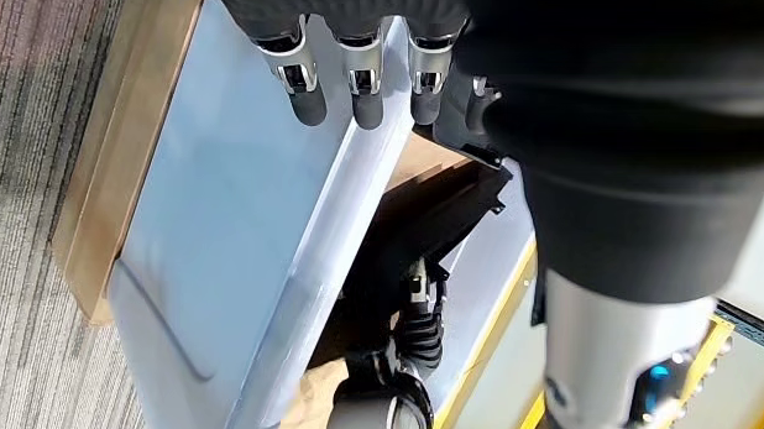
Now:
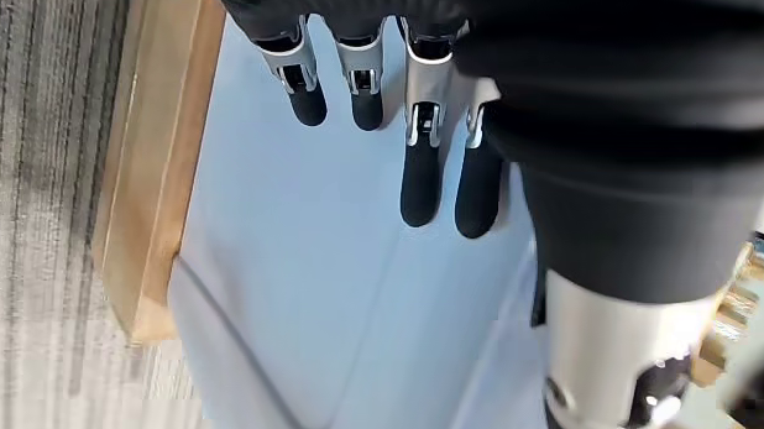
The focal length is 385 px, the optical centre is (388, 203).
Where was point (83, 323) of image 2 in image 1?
[37, 306]
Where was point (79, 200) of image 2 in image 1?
[46, 206]
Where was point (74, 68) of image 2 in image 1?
[55, 103]
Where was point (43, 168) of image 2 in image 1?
[20, 179]
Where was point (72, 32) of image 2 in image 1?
[57, 76]
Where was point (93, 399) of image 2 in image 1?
[37, 373]
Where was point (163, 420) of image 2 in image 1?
[97, 396]
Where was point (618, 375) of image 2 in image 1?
on the gripper
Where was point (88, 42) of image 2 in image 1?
[69, 84]
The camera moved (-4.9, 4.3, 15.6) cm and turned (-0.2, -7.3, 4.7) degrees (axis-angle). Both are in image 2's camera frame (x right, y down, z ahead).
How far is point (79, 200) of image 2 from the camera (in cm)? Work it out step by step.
Match in image 1: (46, 206)
Lens distortion: small
With the camera's turn undone = (46, 206) rotated by (0.2, 7.3, -4.7) degrees = (126, 228)
Shift in x = 126 - 79 = 47 px
Pixels from centre = 126 - 388 = -262 px
Depth = (focal length * move right - pixels from centre * move ahead) / shift = (385 * (-4.9) - (-262) * 15.6) / 47 = (-1886.5 - (-4087.2)) / 47 = 2200.7 / 47 = 46.8 cm
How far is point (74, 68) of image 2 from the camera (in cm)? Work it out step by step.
Match in image 1: (55, 103)
Lens distortion: small
With the camera's turn undone = (55, 103) rotated by (0.2, 7.3, -4.7) degrees = (126, 134)
Shift in y = 134 - 68 = 66 px
Pixels from centre = 134 - 203 = -69 px
Depth = (focal length * move down - pixels from centre * move ahead) / shift = (385 * 4.3 - (-69) * 15.6) / 66 = (1655.5 - (-1076.4)) / 66 = 2731.9 / 66 = 41.4 cm
